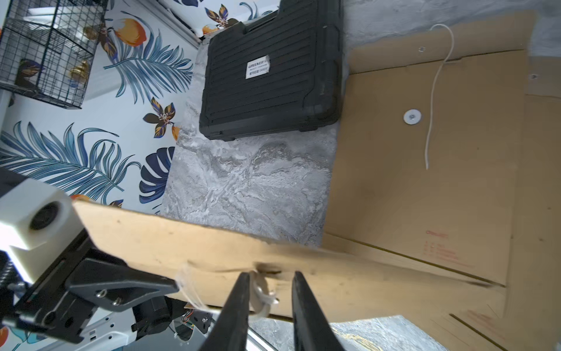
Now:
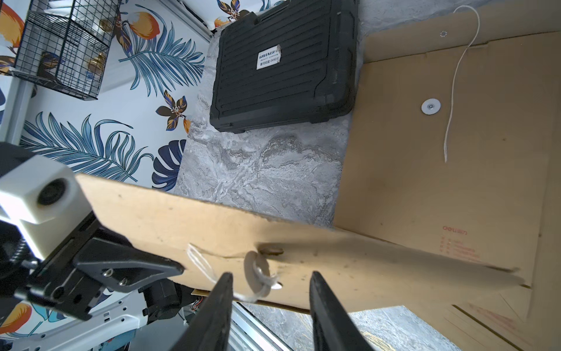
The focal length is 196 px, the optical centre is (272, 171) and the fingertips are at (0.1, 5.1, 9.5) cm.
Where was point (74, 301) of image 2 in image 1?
[66, 325]
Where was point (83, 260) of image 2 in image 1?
[76, 283]
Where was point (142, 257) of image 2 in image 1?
[137, 276]
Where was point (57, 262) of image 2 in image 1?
[48, 286]
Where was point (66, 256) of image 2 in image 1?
[57, 279]
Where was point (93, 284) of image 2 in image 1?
[86, 305]
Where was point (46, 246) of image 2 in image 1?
[35, 270]
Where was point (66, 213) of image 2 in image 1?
[58, 235]
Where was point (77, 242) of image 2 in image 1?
[69, 263]
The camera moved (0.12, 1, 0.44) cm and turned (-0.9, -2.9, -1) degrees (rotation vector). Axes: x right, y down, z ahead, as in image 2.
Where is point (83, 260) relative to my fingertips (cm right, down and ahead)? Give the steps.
In image 1: (76, 283)
Lens distortion: small, but non-square pixels can throw off triangulation
Depth by eye ≈ 16.7 cm
Right of the camera ≈ -16.0 cm
Down from the camera ≈ 7.1 cm
From the fingertips = (right, down, depth) − fingertips = (-16.0, 7.1, 16.7) − (0.1, 5.1, 9.5) = (-16.1, 2.0, 7.2) cm
Between the fingers? no
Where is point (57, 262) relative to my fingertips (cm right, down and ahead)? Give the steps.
In image 1: (48, 286)
Lens distortion: small, but non-square pixels can throw off triangulation
Depth by eye ≈ 16.1 cm
Right of the camera ≈ -17.6 cm
Down from the camera ≈ 7.0 cm
From the fingertips = (right, down, depth) − fingertips = (-17.6, 7.0, 16.1) − (0.1, 5.1, 9.5) = (-17.7, 1.9, 6.6) cm
Between the fingers? no
